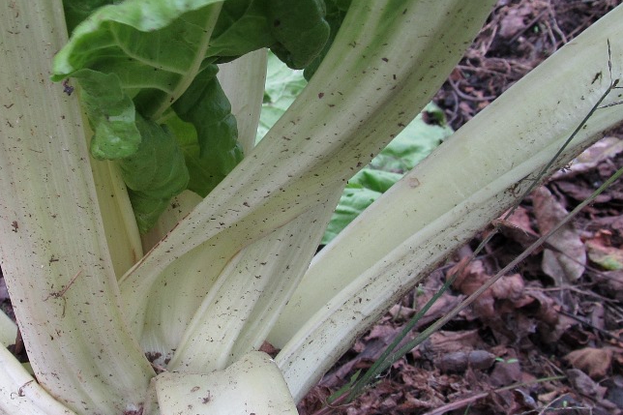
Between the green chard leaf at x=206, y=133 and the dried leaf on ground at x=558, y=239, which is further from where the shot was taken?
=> dried leaf on ground
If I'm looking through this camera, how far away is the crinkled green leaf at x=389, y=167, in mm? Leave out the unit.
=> 641
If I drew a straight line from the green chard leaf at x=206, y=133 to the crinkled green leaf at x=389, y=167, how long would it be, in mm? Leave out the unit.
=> 246
